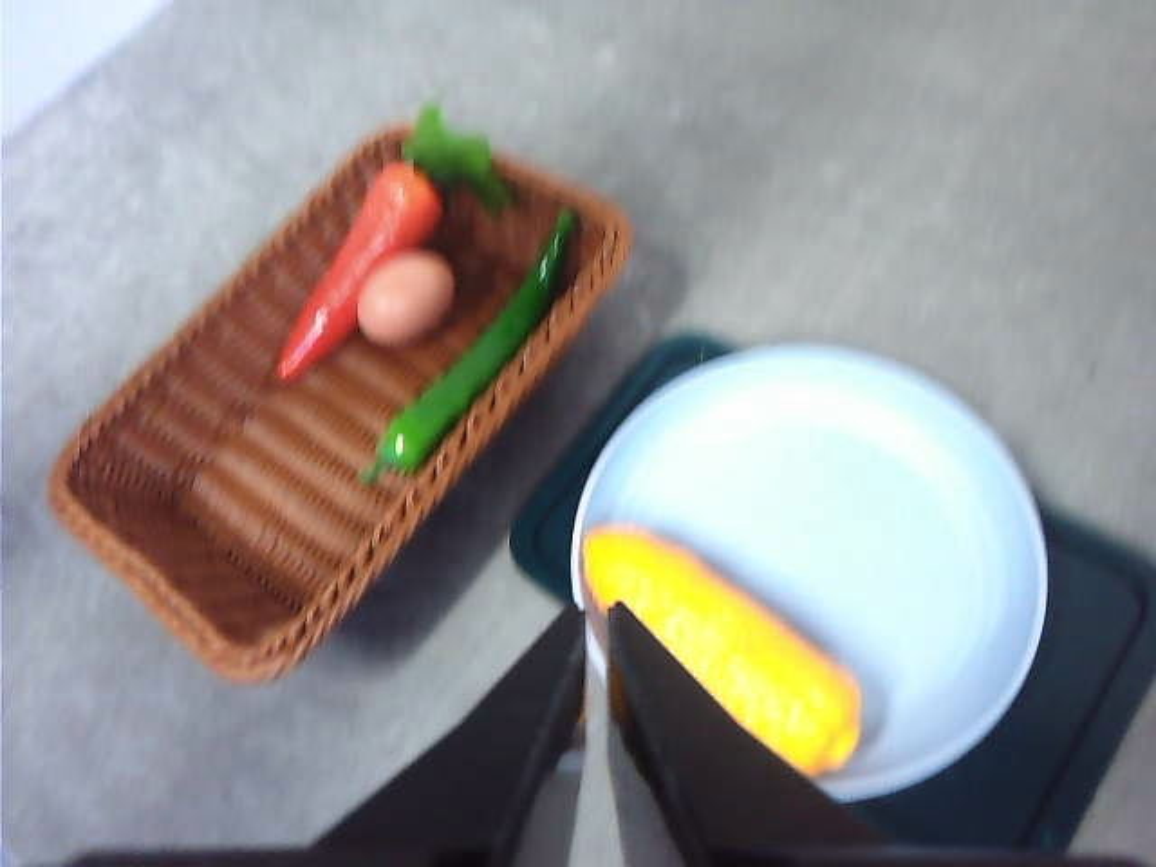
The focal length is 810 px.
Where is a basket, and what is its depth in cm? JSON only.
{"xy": [210, 486], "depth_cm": 47.0}
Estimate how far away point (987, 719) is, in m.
0.312
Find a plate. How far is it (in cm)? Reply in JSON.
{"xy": [820, 470], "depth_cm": 40.0}
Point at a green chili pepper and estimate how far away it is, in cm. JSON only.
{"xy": [427, 419], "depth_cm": 41.5}
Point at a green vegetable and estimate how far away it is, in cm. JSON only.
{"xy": [456, 158], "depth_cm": 46.8}
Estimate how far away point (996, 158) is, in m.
0.483
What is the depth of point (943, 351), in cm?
42.9
